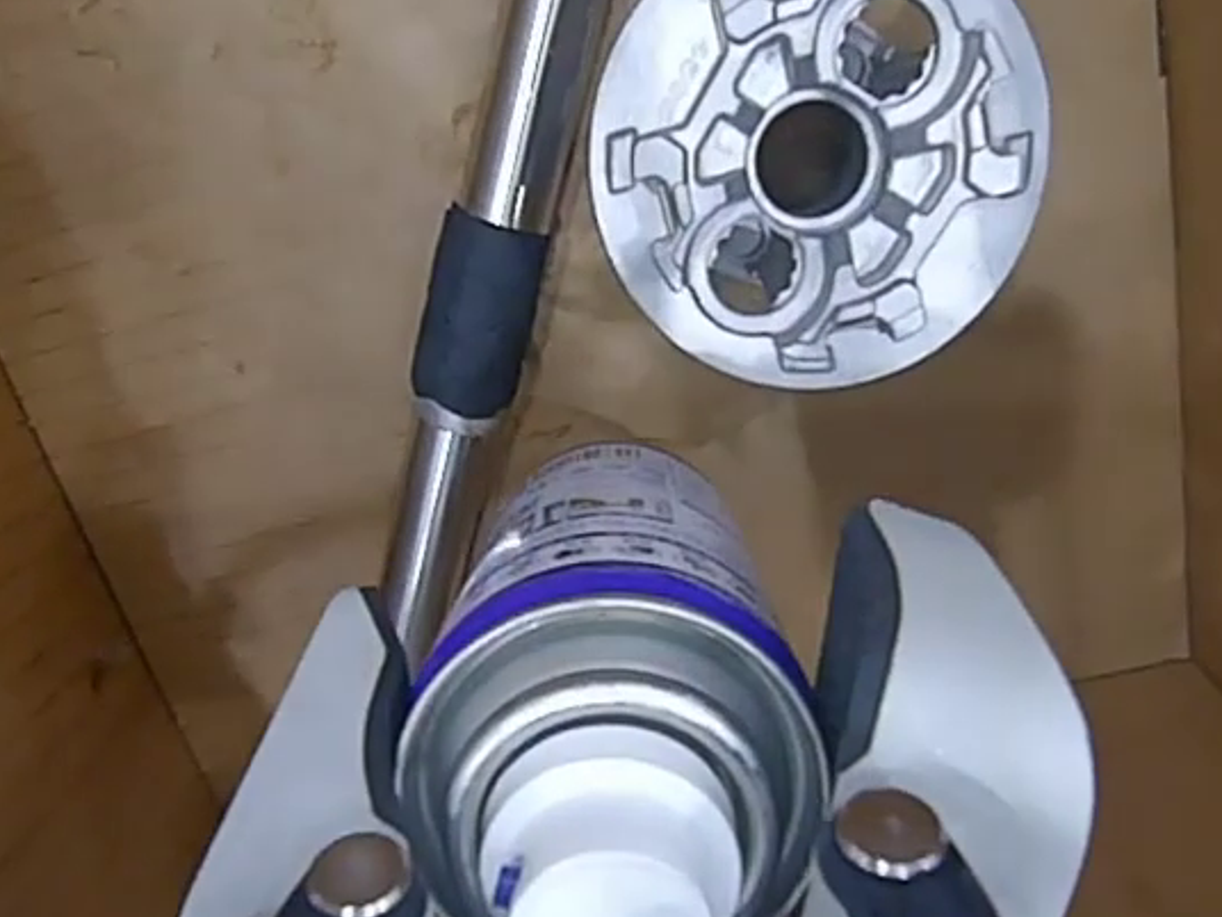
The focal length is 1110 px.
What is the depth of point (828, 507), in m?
0.218
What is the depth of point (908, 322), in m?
0.148
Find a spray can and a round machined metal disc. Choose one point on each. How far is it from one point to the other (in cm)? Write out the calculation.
Spray can: at (612, 769), depth ≈ 9.0 cm
Round machined metal disc: at (826, 124), depth ≈ 13.8 cm
Gap in the image plane ≈ 7.5 cm
Depth gap = 13.8 - 9.0 = 4.8 cm
Straight-line distance = √(gap in the image plane² + depth gap²) = √(7.5² + 4.8²) = 8.9 cm
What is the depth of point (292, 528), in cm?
22.3
